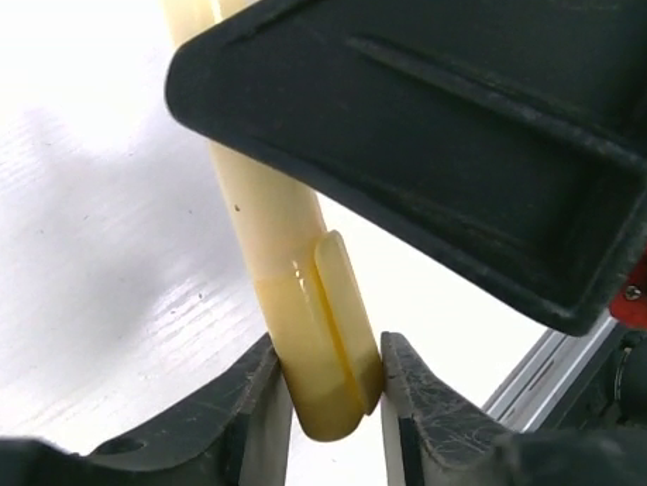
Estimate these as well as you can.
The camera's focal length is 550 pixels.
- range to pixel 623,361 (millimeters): 361
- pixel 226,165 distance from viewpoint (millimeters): 111
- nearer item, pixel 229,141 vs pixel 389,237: pixel 229,141
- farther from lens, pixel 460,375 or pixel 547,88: pixel 460,375
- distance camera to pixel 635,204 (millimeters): 67
